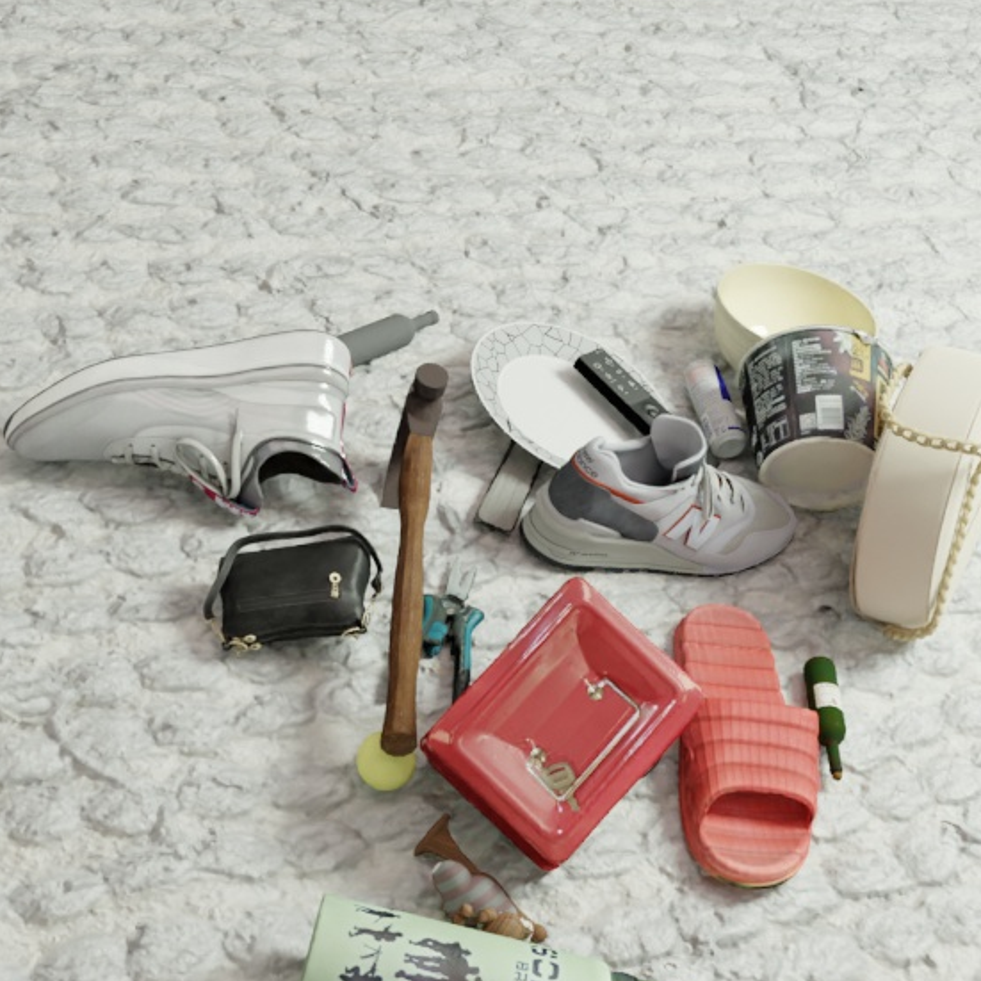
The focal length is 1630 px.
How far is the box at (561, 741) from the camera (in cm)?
108.8
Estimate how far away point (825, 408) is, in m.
1.32
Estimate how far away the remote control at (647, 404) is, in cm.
138.9
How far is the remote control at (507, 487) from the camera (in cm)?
132.7
